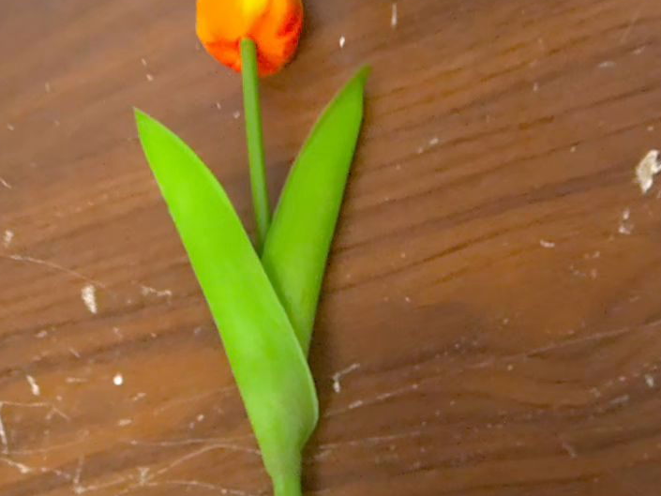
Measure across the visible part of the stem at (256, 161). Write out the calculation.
True size ≈ 6.3 cm
Opposite edges: (246, 37), (263, 242)
Apparent size = √((263 − 246)² + (242 − 37)²) = 206 px
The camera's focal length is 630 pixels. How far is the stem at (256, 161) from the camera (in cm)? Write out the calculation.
Distance = focal length × true size ÷ apparent size = 630 × 6.3 ÷ 206 = 19.3 cm
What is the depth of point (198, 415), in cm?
18.6
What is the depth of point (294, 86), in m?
0.210
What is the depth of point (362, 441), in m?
0.168
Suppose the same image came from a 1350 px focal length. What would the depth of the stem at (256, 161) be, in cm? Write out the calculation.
Distance = focal length × true size ÷ apparent size = 1350 × 6.3 ÷ 206 = 41.3 cm
